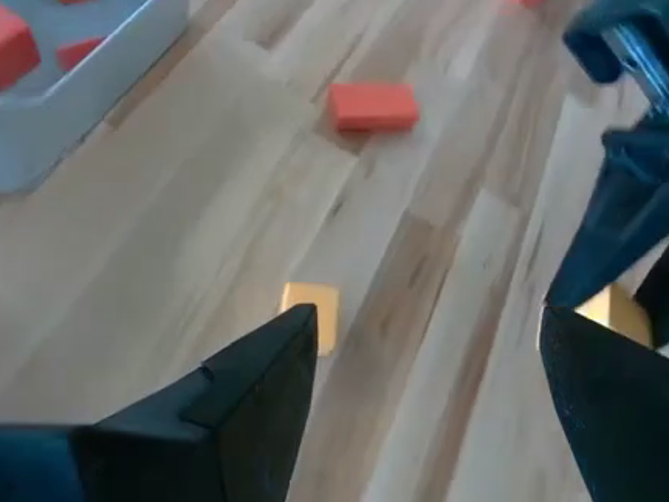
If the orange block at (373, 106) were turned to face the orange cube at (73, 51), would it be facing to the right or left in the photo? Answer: left
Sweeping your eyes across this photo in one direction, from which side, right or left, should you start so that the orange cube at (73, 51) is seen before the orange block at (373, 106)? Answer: left
